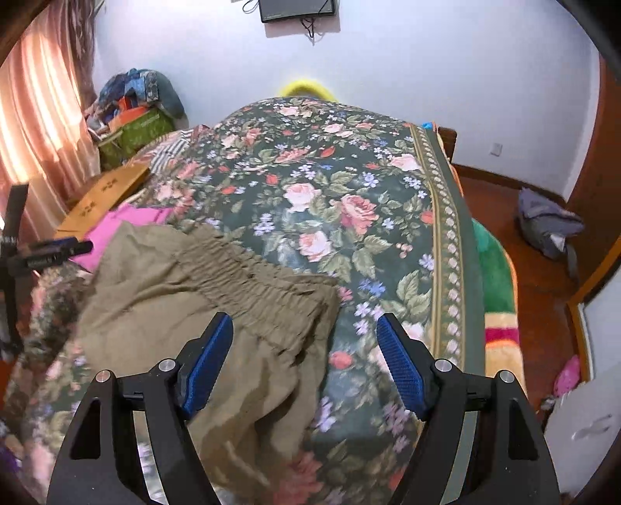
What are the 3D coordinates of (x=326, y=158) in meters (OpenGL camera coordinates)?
(0.036, 0.157, -0.354)

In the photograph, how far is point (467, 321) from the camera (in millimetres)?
191

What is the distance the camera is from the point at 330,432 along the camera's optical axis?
14.8 cm

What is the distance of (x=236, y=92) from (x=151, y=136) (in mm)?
634

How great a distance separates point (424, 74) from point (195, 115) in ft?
4.871

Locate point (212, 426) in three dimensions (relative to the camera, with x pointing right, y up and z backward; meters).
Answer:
(-0.057, -0.107, -0.116)

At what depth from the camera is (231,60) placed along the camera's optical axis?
1028 mm

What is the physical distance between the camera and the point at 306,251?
0.823 feet

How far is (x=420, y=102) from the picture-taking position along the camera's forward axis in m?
1.032

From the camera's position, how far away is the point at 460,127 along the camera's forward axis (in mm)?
1050

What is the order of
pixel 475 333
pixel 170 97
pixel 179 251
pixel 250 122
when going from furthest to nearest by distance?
pixel 170 97, pixel 250 122, pixel 179 251, pixel 475 333

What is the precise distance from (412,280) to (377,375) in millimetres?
104

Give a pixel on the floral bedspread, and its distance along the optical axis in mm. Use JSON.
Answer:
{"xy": [330, 202], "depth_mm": 278}

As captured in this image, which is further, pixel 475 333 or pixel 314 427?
pixel 475 333

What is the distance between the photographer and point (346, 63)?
3.169 feet

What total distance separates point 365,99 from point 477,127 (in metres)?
0.726

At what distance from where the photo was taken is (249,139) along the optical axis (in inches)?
19.39

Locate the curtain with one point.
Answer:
(37, 128)

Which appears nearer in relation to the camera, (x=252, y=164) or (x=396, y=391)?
(x=396, y=391)
